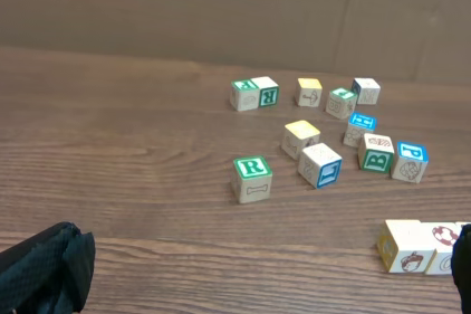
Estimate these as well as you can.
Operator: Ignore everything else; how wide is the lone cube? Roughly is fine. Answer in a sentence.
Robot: The true width of the lone cube is 35 millimeters.
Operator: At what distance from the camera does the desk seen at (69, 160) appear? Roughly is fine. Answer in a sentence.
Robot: From where the picture was taken, the desk is about 363 millimeters away.
